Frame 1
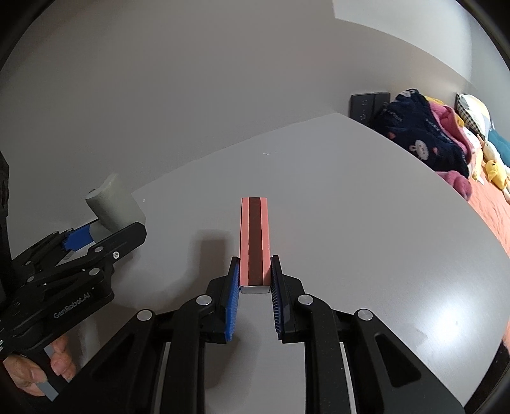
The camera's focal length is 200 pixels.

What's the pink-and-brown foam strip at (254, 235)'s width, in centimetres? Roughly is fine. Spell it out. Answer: Two centimetres
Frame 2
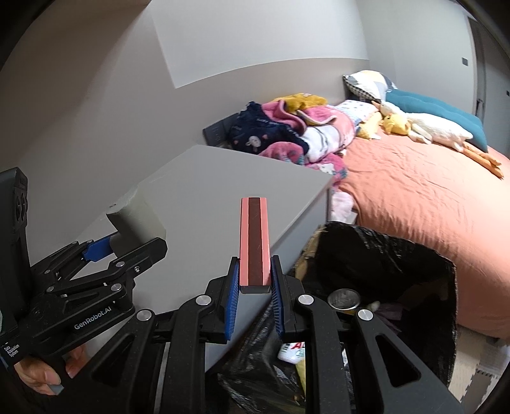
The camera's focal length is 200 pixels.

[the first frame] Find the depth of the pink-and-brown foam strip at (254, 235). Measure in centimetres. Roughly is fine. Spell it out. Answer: Twelve centimetres
